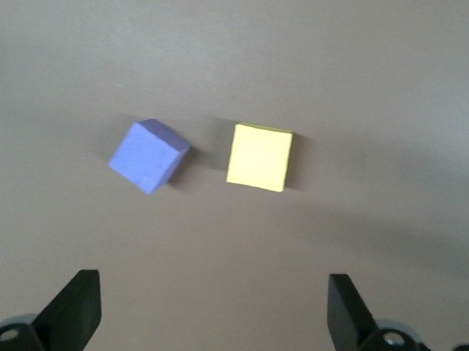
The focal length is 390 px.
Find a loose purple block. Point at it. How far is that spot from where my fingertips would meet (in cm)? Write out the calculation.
Where the fingertips would meet: at (214, 293), depth ≈ 16.4 cm
Loose purple block: at (147, 155), depth ≈ 43.1 cm
Forward = object depth - fingertip depth = 43.1 - 16.4 = 26.7 cm
Right of the fingertips ≈ -9.2 cm
Down from the fingertips ≈ -5.3 cm
Total distance = sqrt(forward^2 + right^2 + down^2) = sqrt(26.7^2 + (-9.2)^2 + (-5.3)^2) = 28.7 cm
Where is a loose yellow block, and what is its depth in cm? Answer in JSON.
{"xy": [260, 157], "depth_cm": 41.5}
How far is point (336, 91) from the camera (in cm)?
45.4
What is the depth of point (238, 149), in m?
0.418
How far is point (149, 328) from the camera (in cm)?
52.2
